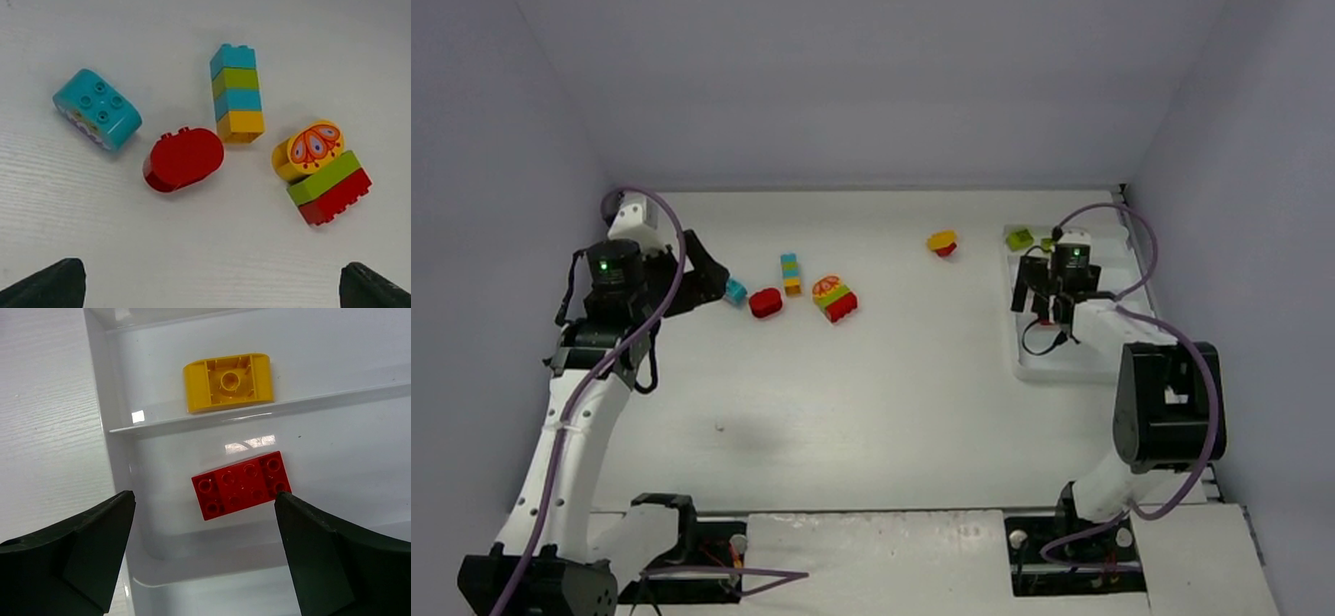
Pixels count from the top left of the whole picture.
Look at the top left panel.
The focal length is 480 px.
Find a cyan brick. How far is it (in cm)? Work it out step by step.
Pixel: (98, 108)
Edge pixels: (66, 82), (129, 137)
Size in pixels = √((129 − 66)² + (137 − 82)²) = 84 px
Physical size ≈ 6.0 cm
Depth = focal length × physical size ÷ size in pixels = 480 × 6.0 ÷ 84 = 34.3 cm
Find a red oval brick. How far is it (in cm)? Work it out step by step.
Pixel: (185, 159)
Edge pixels: (143, 173), (220, 141)
Size in pixels = √((220 − 143)² + (173 − 141)²) = 83 px
Physical size ≈ 6.7 cm
Depth = focal length × physical size ÷ size in pixels = 480 × 6.7 ÷ 83 = 38.7 cm
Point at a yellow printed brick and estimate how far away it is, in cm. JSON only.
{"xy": [313, 146], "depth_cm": 42.3}
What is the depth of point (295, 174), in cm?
42.1
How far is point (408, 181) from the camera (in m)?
0.494
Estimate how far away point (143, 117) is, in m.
0.404
